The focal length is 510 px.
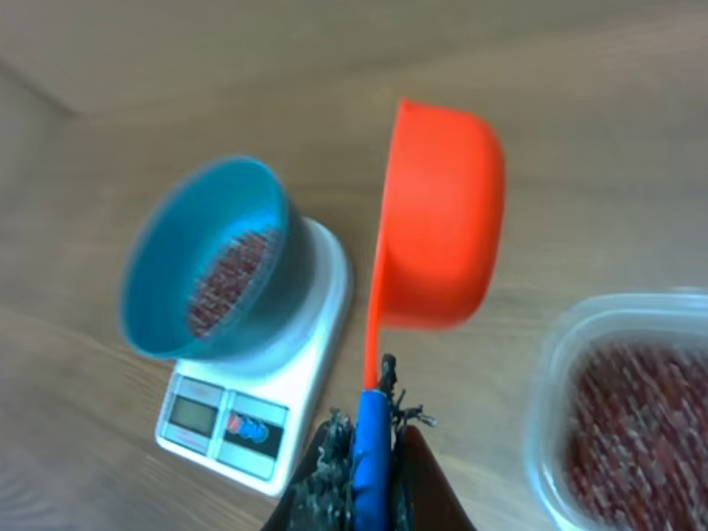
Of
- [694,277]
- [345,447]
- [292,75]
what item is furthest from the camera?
[292,75]

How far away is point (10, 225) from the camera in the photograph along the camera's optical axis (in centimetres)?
91.7

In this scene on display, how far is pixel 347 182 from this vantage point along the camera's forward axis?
0.489m

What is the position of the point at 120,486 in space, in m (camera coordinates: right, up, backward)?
(-0.212, -0.202, -0.471)

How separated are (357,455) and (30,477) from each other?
2.022ft

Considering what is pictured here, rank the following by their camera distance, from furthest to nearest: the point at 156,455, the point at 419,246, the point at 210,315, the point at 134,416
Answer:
the point at 134,416
the point at 156,455
the point at 210,315
the point at 419,246

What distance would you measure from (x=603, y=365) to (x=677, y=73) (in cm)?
24.3

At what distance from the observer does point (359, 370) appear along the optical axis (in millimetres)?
385

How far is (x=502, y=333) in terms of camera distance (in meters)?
0.336

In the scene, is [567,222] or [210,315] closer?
[567,222]

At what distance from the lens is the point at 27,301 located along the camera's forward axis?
29.34 inches

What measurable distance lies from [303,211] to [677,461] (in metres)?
0.374

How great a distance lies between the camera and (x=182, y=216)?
0.451 meters

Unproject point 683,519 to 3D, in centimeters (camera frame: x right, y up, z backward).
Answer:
(14.6, -11.3, -21.3)

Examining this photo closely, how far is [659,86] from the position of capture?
0.352 metres

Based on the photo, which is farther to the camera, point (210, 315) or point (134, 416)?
point (134, 416)

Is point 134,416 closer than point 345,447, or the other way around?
point 345,447

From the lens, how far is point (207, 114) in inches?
27.97

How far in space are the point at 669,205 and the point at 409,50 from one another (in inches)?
12.58

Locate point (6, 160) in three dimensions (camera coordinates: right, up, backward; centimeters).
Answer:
(-64.6, 19.6, -97.7)

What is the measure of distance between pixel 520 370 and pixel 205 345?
207 millimetres

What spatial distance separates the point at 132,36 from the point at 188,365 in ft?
1.574

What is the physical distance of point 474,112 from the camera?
440 mm
